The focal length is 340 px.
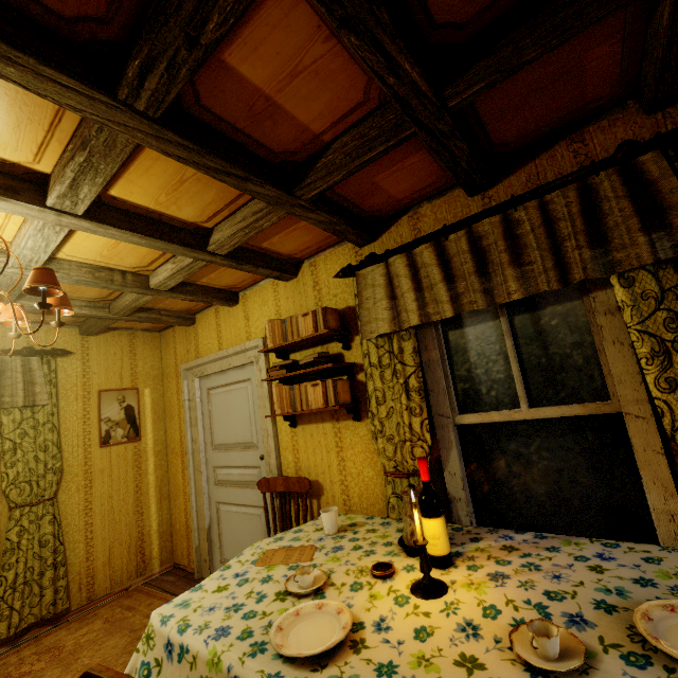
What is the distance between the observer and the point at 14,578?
295cm

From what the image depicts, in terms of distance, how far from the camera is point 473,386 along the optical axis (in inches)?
84.2

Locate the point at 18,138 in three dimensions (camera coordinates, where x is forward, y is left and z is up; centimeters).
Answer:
(140, 132, 83)

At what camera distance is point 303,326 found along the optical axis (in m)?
2.64

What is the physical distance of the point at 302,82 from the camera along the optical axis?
134cm

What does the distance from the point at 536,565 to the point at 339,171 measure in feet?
6.61

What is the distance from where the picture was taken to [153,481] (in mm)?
4090

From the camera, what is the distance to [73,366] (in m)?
3.72

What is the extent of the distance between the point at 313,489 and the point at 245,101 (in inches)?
104

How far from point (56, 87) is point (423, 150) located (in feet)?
5.16

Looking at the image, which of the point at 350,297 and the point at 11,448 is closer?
the point at 350,297

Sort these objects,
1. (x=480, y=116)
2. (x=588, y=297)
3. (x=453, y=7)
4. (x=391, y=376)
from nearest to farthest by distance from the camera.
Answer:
1. (x=453, y=7)
2. (x=480, y=116)
3. (x=588, y=297)
4. (x=391, y=376)

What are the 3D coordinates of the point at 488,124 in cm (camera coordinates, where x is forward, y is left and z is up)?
(172, -76, 109)

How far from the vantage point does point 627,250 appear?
150 cm

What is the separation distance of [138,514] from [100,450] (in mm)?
861

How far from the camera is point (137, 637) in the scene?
2.79m

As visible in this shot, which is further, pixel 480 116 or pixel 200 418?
pixel 200 418

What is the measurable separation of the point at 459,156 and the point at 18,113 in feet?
6.21

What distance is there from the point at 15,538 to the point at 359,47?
445 cm

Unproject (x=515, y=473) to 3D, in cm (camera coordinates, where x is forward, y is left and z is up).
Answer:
(197, -103, -78)

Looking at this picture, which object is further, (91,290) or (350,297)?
(91,290)

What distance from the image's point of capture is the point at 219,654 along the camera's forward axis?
3.95ft

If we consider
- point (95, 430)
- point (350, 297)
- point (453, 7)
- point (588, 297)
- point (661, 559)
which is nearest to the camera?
point (453, 7)
